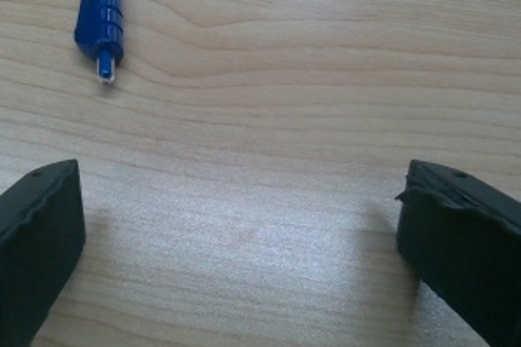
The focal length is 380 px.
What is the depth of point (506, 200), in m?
0.069
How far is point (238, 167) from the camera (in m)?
0.114
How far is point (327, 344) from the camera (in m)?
0.092
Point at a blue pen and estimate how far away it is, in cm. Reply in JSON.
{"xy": [99, 32], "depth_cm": 12.5}
